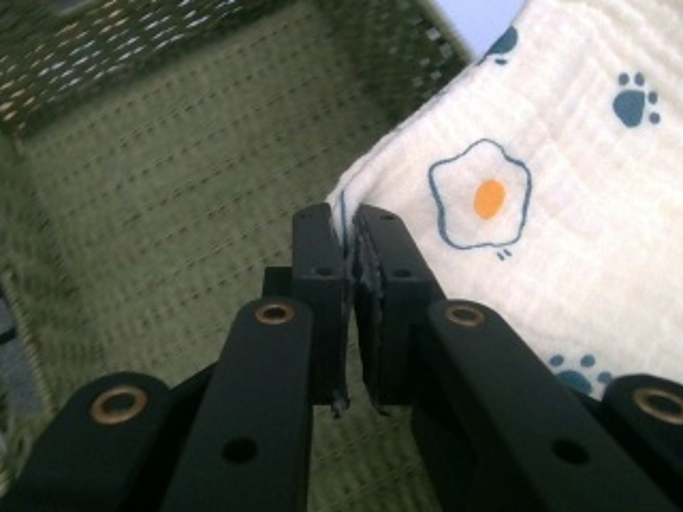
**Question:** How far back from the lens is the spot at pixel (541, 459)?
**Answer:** 2 inches

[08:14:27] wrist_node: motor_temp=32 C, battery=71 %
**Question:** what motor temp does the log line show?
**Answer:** the log shows a motor temp of 32 c.

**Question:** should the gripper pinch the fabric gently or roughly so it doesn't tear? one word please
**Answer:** gently

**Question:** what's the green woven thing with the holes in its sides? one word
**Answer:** basket

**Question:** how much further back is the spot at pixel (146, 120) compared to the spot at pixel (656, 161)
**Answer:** 7 inches

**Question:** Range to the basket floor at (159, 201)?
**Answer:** 13 inches

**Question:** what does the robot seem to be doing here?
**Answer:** moving a cloth into or out of a basket

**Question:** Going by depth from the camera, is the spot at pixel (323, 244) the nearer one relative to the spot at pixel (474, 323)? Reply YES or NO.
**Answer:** NO

